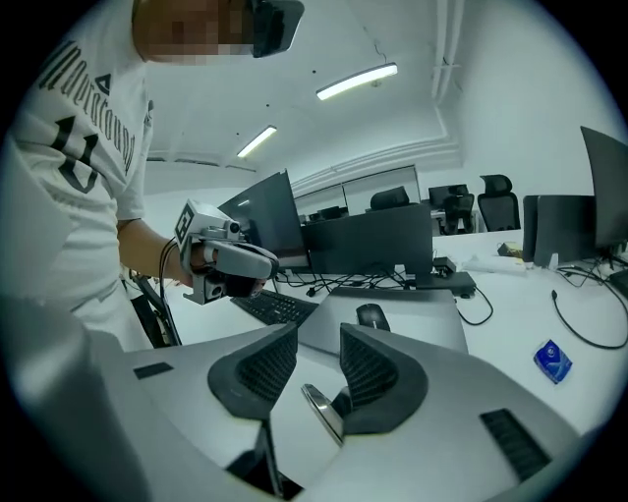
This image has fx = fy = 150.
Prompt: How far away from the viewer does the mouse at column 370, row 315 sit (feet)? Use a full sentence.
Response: Relative to the camera, the mouse at column 370, row 315 sits at a depth of 0.9 ft.

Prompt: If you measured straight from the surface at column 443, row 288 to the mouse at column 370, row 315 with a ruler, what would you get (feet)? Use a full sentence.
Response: The real-world distance between the surface at column 443, row 288 and the mouse at column 370, row 315 is approximately 0.9 ft.

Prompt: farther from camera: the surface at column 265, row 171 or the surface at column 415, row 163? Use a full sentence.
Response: Of the surface at column 265, row 171 and the surface at column 415, row 163, the one farther from the camera is the surface at column 265, row 171.

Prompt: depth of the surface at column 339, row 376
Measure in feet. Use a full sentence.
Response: Measured from the camera, the surface at column 339, row 376 is 0.7 ft away.

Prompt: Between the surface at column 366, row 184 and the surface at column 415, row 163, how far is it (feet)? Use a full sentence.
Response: The Euclidean distance from the surface at column 415, row 163 to the surface at column 366, row 184 measures 4.0 ft.

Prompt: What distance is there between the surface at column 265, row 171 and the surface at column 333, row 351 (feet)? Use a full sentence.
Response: Measured point to point, the surface at column 265, row 171 and the surface at column 333, row 351 are 16.6 ft apart.

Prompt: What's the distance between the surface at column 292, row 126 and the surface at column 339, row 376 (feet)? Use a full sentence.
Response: The distance of the surface at column 292, row 126 from the surface at column 339, row 376 is about 13.6 ft.

